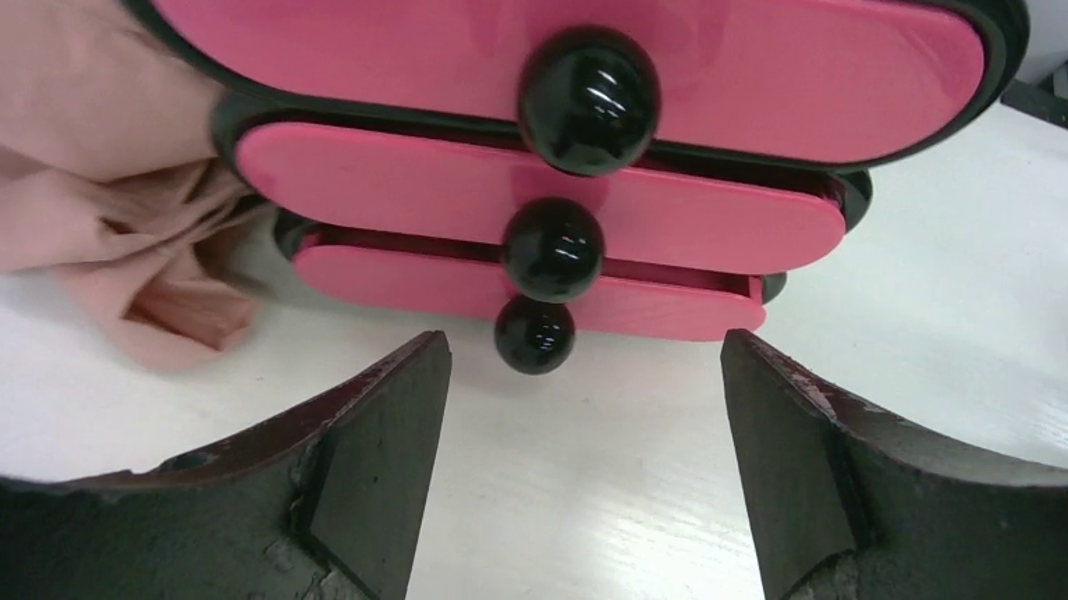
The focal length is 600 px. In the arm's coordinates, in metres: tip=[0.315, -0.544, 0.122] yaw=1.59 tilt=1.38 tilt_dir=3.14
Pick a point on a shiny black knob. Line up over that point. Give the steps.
Shiny black knob: pixel (536, 325)
Spot straight below the gripper: (552, 439)
Offset right in the image: about -0.009 m
Offset up in the image: about 0.028 m
Image right, in the arm's axes = (cos(yaw), sin(yaw)) = (cos(1.59), sin(1.59)) = (-0.019, 1.000)
Image up, in the arm's axes = (-sin(yaw), cos(yaw)) = (-1.000, -0.019)
Move = offset right * image right + offset up * image up = -0.009 * (-0.019, 1.000) + 0.028 * (-1.000, -0.019) = (-0.028, -0.010) m
New position = tip + move = (0.315, -0.544) + (-0.028, -0.010) = (0.287, -0.554) m
Length of the move = sqrt((-0.028)^2 + (-0.010)^2) = 0.030 m
Lined up already (within 0.02 m)? 0.030 >= 0.02, so no
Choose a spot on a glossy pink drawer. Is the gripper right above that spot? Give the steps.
Glossy pink drawer: pixel (389, 18)
Spot straight below the gripper: (552, 439)
Offset right in the image: about -0.045 m
Offset up in the image: about 0.044 m
Image right, in the arm's axes = (cos(yaw), sin(yaw)) = (cos(1.59), sin(1.59)) = (-0.019, 1.000)
Image up, in the arm's axes = (-sin(yaw), cos(yaw)) = (-1.000, -0.019)
Move = offset right * image right + offset up * image up = -0.045 * (-0.019, 1.000) + 0.044 * (-1.000, -0.019) = (-0.043, -0.046) m
New position = tip + move = (0.315, -0.544) + (-0.043, -0.046) = (0.272, -0.590) m
Length of the move = sqrt((-0.043)^2 + (-0.046)^2) = 0.063 m
Lined up (within 0.02 m)? 0.063 >= 0.02, so no
